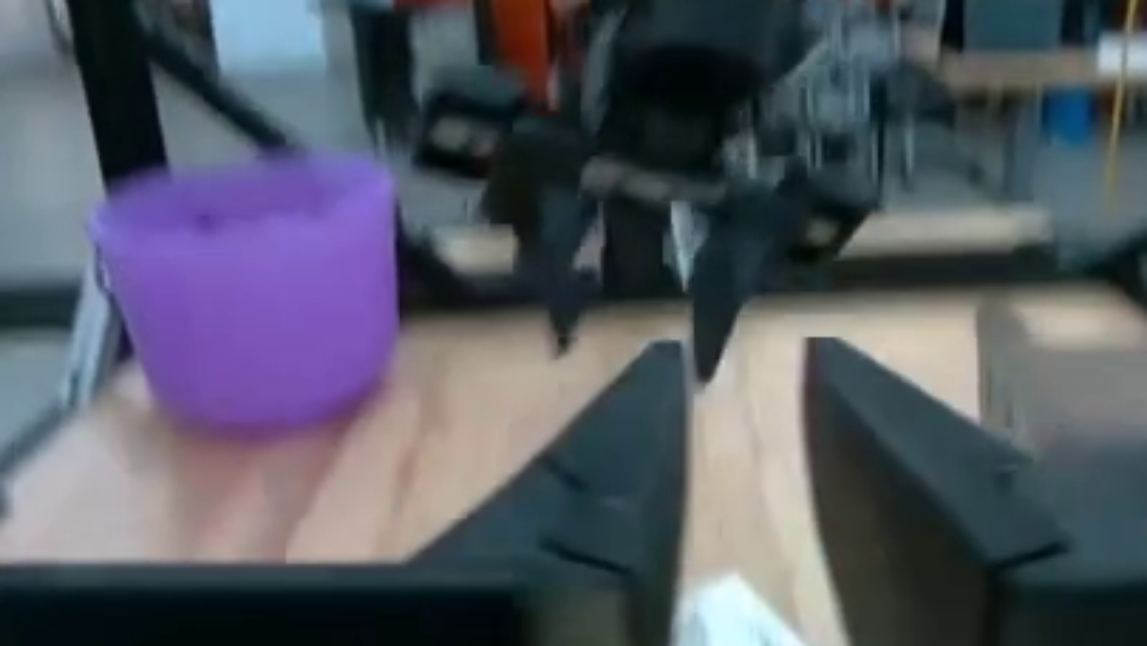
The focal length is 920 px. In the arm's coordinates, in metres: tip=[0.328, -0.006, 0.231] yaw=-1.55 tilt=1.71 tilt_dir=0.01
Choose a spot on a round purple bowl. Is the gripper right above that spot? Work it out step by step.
Round purple bowl: pixel (253, 281)
Going straight down, the gripper lands: below the picture
Offset right in the picture ≈ -0.228 m
Offset up in the picture ≈ 0.371 m
Picture right, in the arm's axes = (cos(yaw), sin(yaw)) = (cos(-1.55), sin(-1.55)) = (0.021, -1.000)
Picture up, in the arm's axes = (-sin(yaw), cos(yaw)) = (1.000, 0.021)
Move = offset right × picture right + offset up × picture up = -0.228 × (0.021, -1.000) + 0.371 × (1.000, 0.021) = (0.366, 0.236) m
New position = tip + move = (0.328, -0.006) + (0.366, 0.236) = (0.694, 0.230) m
Distance to move = √(0.366² + 0.236²) = 0.435 m
Lined up (within 0.02 m)? 0.435 ≥ 0.02, so no
